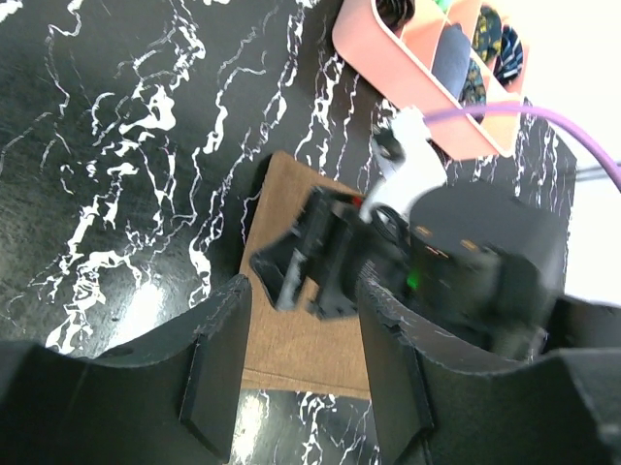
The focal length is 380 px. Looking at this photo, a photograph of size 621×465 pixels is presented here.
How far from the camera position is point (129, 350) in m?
0.073

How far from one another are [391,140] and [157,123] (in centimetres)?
21.1

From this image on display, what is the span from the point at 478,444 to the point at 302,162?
0.392 metres

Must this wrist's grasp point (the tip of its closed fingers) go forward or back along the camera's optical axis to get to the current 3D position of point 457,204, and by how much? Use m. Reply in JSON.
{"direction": "forward", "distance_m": 0.032}

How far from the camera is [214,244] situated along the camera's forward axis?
36.3 centimetres

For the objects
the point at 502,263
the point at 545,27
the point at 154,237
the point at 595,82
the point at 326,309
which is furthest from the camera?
the point at 595,82

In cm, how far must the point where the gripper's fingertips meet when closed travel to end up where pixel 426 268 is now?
6.7

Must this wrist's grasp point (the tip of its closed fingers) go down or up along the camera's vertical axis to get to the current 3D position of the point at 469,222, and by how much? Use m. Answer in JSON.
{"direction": "up", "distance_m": 0.026}

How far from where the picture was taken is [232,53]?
38.3cm

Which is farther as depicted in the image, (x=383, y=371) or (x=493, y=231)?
(x=493, y=231)

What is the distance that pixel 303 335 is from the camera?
0.412m

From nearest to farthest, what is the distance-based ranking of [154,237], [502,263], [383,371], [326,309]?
[383,371]
[502,263]
[326,309]
[154,237]

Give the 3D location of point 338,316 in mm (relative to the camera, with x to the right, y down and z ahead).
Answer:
(21, 63, 297)

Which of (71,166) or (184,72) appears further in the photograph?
(184,72)

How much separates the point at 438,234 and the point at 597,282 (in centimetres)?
85.0

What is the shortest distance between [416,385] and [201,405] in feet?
0.150

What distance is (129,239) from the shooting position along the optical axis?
0.320 meters

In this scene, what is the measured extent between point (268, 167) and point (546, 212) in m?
0.285

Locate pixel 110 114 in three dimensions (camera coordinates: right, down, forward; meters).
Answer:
(-0.170, -0.102, 0.315)

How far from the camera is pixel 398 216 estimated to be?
0.262m

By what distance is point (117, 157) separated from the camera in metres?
0.317

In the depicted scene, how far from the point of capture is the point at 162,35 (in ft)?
1.125

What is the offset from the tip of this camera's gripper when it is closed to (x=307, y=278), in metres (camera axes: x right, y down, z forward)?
(-0.002, 0.013, 0.141)

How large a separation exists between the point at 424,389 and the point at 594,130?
95.8cm

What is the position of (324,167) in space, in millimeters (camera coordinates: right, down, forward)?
(15, -81, 446)

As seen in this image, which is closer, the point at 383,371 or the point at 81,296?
the point at 383,371

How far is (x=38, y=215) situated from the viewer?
0.283 m
